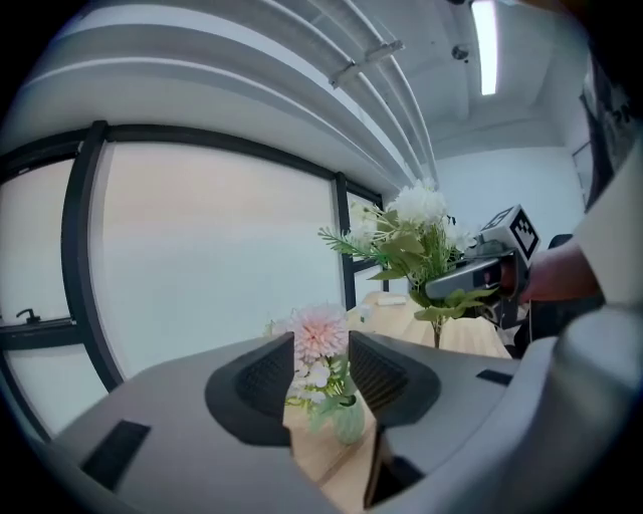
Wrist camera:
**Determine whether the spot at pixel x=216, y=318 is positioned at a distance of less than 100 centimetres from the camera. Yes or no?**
Yes.

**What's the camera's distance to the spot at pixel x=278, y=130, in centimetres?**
It's 68.3 centimetres away.

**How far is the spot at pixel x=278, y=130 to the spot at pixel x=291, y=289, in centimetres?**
approx 97.7 centimetres

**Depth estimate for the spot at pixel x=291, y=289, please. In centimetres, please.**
It's 98.3 centimetres away.

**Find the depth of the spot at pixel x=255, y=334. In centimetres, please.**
That's 78.4 centimetres.

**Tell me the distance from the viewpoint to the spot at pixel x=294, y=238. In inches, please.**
Somewhere near 40.1 inches.

